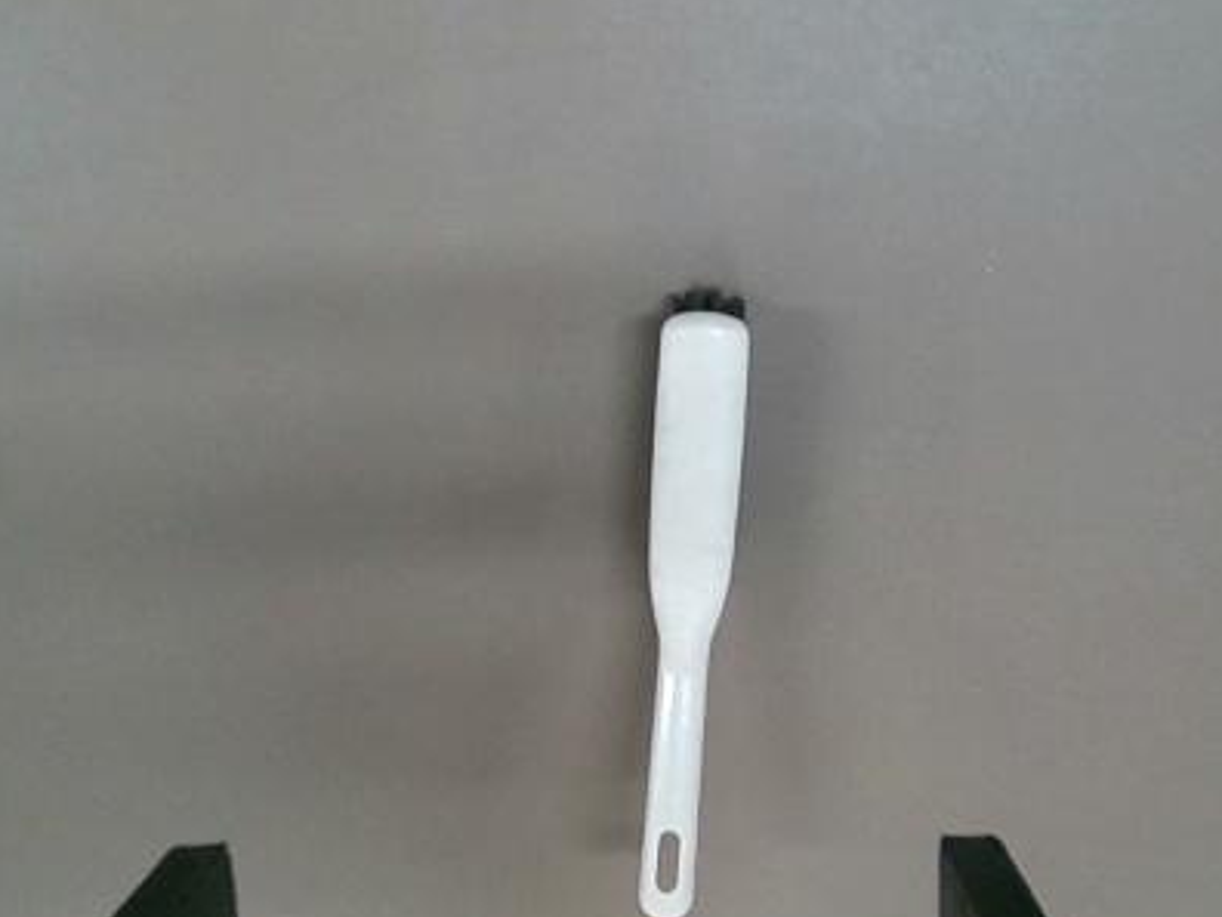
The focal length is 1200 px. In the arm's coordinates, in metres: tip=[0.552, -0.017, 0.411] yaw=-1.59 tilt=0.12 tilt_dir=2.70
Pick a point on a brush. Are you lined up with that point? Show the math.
Brush: pixel (705, 341)
Going straight down, the gripper lands at: (675, 374)
Gap right in the picture: about 0.014 m
Gap up in the picture: about 0.015 m
Picture right, in the arm's axes = (cos(yaw), sin(yaw)) = (cos(-1.59), sin(-1.59)) = (-0.019, -1.000)
Picture up, in the arm's axes = (-sin(yaw), cos(yaw)) = (1.000, -0.019)
Move = gap right * picture right + gap up * picture up = 0.014 * (-0.019, -1.000) + 0.015 * (1.000, -0.019) = (0.015, -0.014) m
Target = tip + move = (0.552, -0.017) + (0.015, -0.014) = (0.567, -0.031) m
Length of the move = sqrt(0.015^2 + (-0.014)^2) = 0.021 m
Lined up (within 0.02 m)? 0.021 >= 0.02, so no
